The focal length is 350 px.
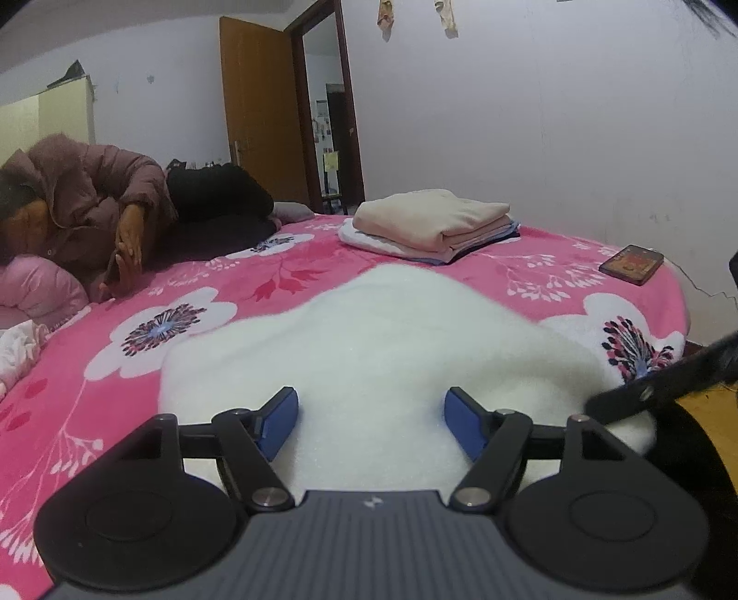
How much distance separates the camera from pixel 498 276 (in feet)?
1.44

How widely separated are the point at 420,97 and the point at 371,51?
0.51 metres

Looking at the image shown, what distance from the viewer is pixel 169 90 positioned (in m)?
1.82

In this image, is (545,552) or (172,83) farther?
(172,83)

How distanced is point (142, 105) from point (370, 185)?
1.84 metres

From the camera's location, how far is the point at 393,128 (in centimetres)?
174.5

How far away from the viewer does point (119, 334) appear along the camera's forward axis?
436 millimetres

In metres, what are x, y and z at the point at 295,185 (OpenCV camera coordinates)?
(-0.606, -1.061, 2.587)

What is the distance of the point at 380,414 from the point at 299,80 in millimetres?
3053

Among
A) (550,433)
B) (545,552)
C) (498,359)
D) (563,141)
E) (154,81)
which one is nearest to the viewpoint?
(545,552)

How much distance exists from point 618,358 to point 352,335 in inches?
8.87

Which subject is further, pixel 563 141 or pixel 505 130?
pixel 505 130

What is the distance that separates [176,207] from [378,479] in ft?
3.00

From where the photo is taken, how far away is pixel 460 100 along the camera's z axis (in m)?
1.34

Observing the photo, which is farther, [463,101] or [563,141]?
[463,101]

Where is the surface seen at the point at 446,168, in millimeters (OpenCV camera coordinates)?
(375, -743, 1580)

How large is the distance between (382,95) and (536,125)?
3.167ft

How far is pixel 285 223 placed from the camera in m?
1.14

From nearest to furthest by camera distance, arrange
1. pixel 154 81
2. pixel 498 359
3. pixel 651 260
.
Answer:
1. pixel 498 359
2. pixel 651 260
3. pixel 154 81

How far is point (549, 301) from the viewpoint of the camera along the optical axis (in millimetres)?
348

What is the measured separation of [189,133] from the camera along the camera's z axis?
2.04 m

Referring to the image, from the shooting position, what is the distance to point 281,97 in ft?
7.35

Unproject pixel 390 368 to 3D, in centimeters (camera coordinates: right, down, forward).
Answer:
(0.9, 2.5, 16.5)
